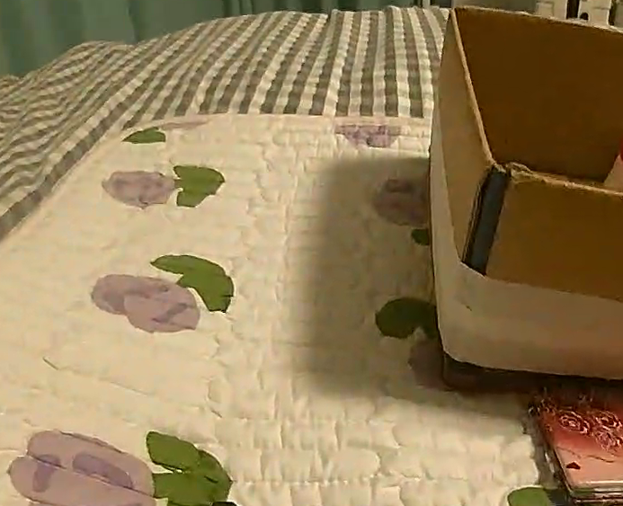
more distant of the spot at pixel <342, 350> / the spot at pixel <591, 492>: the spot at pixel <342, 350>
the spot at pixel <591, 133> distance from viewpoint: 12.9 inches
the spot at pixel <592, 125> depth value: 12.7 inches
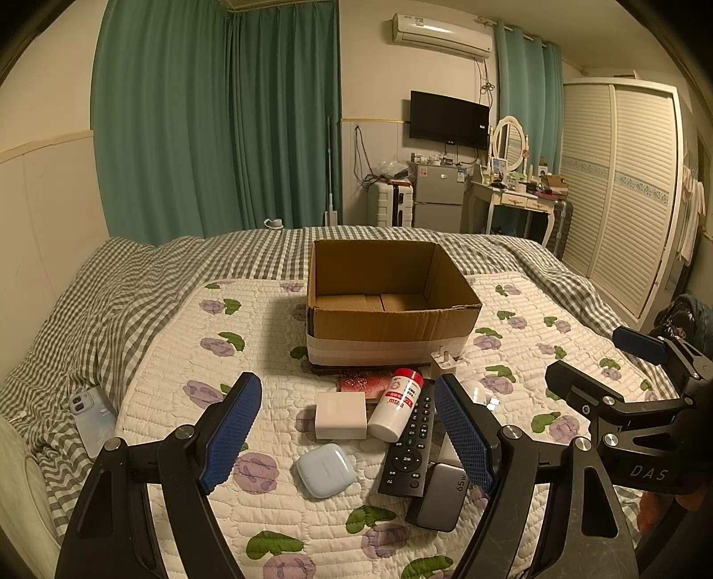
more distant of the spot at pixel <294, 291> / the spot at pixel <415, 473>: the spot at pixel <294, 291>
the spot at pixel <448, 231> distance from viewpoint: 81.4 inches
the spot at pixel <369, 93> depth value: 70.4 inches
